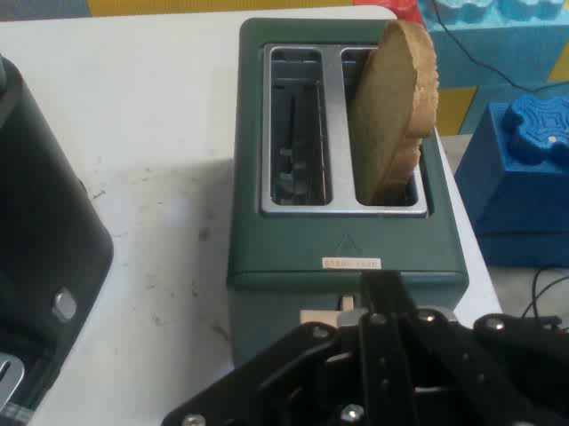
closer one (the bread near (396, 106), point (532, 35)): bread near (396, 106)
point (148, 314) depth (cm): 42.3
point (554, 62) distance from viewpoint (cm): 114.4
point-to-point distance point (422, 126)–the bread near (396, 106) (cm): 2.8
